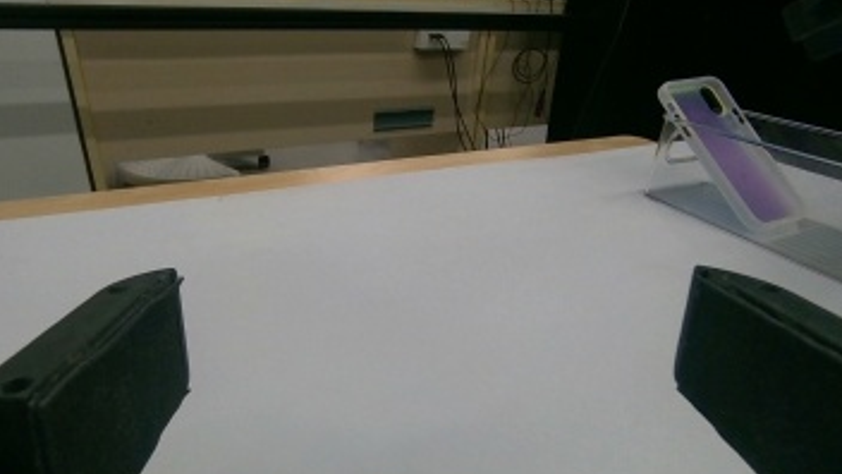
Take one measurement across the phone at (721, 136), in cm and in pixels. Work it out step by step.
Actual span: about 15.1 cm
Endpoints: (682, 80), (784, 228)
Span in pixels = sqrt((784 - 682)^2 + (228 - 80)^2) = 180 px
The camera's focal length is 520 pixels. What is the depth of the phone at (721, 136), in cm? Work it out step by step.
Distance from the camera = focal length * actual span / span in pixels = 520 * 15.1 / 180 = 43.6 cm
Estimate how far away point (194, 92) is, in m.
1.334
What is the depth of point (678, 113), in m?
0.428
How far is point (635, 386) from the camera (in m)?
0.245
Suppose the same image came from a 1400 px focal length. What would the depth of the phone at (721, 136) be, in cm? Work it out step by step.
Distance from the camera = focal length * actual span / span in pixels = 1400 * 15.1 / 180 = 117.4 cm
